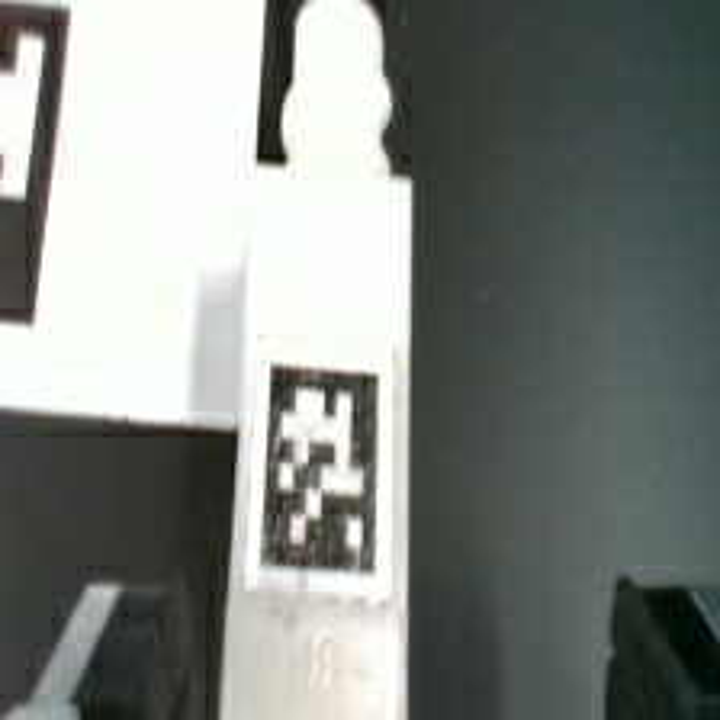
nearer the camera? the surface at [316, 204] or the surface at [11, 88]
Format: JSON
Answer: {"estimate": "surface at [316, 204]"}
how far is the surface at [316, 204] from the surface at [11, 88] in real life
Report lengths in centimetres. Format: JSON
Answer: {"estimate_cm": 9.0}
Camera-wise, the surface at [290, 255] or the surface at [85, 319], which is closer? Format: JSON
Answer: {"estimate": "surface at [290, 255]"}
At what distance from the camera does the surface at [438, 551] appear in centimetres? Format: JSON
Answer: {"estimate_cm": 11.9}
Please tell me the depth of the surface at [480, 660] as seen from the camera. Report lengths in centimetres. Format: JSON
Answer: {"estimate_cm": 11.6}
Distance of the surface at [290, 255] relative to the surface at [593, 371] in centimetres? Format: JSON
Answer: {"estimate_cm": 7.9}
